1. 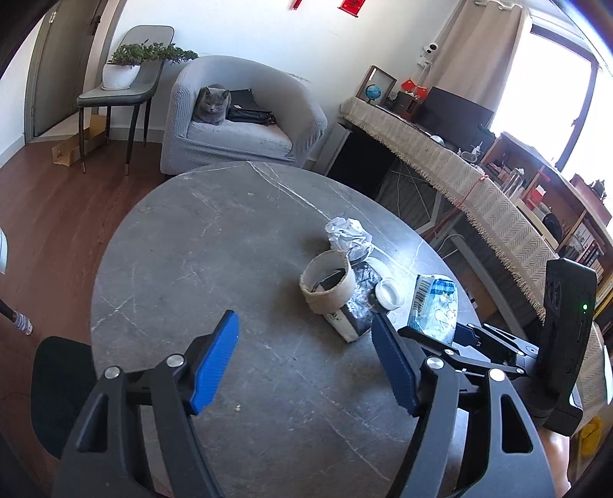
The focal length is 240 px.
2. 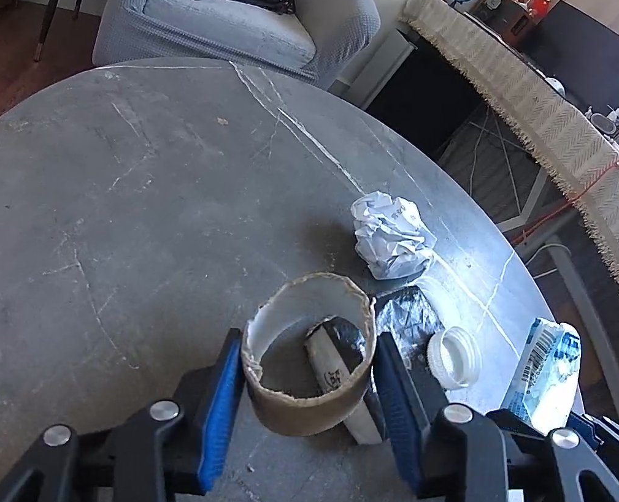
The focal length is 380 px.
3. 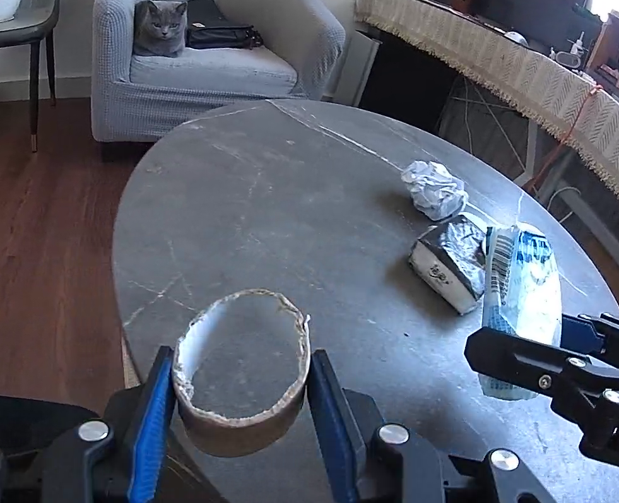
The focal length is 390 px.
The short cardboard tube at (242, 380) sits 15.5 cm from the camera.
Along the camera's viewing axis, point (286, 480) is 12.8 cm out.
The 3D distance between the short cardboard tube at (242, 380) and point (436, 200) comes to 20.4 cm.
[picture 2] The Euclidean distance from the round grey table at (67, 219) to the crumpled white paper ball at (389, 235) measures 15.6 cm.
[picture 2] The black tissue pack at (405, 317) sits 17.1 cm from the camera.
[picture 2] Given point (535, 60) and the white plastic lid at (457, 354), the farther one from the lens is point (535, 60).
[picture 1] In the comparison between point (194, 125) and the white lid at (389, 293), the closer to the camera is the white lid at (389, 293).
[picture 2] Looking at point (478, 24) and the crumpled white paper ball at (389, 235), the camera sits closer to the crumpled white paper ball at (389, 235).
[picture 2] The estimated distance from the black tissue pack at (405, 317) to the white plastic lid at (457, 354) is 3.3 cm.
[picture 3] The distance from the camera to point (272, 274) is 20.6 cm.
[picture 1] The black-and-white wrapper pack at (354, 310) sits 17.8 cm from the camera.
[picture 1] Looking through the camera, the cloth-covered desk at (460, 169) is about 75.9 cm away.
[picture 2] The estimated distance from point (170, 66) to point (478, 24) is 126.6 cm.
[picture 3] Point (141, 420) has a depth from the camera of 7.6 cm.
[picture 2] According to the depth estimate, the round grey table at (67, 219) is 13.3 cm from the camera.
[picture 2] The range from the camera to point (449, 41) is 117.4 cm.
